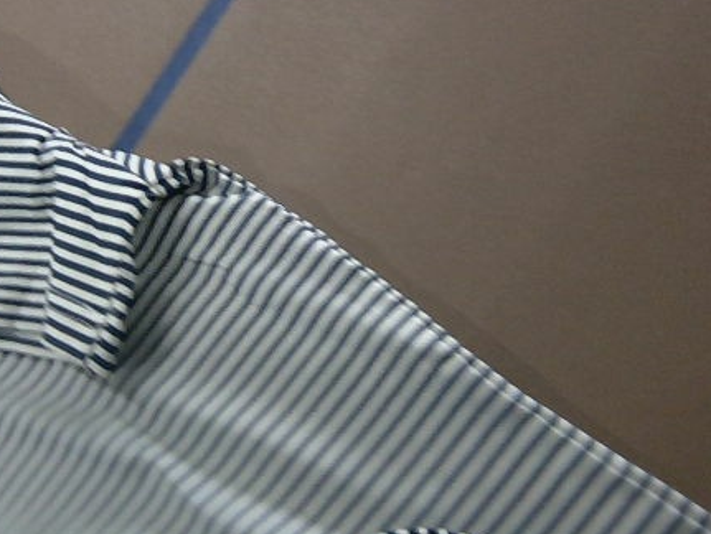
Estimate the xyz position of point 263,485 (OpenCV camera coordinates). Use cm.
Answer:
(-3.3, 7.8, 27.5)

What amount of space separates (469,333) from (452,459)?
0.043 m

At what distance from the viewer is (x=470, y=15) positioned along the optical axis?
0.288 metres

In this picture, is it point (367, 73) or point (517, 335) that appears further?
point (367, 73)

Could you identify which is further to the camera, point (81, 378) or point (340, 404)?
point (81, 378)

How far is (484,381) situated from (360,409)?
44 mm

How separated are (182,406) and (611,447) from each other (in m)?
0.151

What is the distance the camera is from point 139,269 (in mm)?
295

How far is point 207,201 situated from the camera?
0.948 ft

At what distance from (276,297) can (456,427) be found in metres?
0.078

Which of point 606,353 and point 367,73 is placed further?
point 367,73

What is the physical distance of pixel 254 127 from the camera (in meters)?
0.303

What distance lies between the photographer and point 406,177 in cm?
28.6

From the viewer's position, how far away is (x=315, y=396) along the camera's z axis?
0.275 meters

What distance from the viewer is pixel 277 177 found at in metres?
0.298

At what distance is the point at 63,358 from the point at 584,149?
0.695ft

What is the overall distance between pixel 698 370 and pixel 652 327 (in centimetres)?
1.9

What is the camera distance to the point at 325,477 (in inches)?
10.62

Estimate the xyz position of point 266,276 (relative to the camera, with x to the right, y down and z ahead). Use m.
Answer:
(-0.033, 0.003, 0.283)

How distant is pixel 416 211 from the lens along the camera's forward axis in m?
0.284

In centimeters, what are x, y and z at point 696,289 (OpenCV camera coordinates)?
(11.1, 0.7, 25.8)
